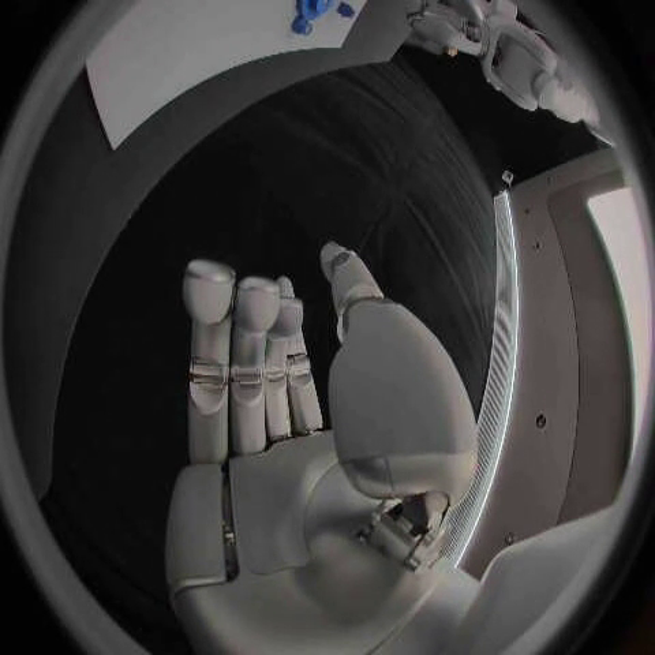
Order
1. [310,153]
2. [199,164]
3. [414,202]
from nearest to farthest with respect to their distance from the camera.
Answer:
[199,164]
[310,153]
[414,202]

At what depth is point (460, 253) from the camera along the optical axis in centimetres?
106.2

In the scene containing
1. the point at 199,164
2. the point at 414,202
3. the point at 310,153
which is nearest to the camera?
the point at 199,164

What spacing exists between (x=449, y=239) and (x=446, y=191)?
13.50 inches

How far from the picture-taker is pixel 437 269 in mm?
940

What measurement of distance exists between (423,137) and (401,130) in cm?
27.9

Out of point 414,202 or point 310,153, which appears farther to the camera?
point 414,202

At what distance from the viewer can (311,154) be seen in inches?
25.42

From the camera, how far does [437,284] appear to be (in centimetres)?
93.5

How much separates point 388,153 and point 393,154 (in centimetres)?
4.5

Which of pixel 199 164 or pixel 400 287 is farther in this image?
pixel 400 287

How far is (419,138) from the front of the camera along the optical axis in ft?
3.152

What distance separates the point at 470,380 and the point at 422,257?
85.7 cm

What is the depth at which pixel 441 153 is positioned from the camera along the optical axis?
1068 millimetres

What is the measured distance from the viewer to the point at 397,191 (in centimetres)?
83.8

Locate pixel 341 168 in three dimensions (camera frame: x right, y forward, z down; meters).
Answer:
(0.089, 0.706, -0.571)

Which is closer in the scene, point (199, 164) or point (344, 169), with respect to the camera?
point (199, 164)

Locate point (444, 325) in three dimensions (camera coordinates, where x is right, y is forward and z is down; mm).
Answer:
(726, 955, -11)

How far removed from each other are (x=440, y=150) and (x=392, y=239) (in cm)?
107.5

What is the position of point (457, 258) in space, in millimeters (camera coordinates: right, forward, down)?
(942, 1040, -385)

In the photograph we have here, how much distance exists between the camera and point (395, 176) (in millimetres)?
836

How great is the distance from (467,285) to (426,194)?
604 mm

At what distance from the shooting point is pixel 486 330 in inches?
47.78
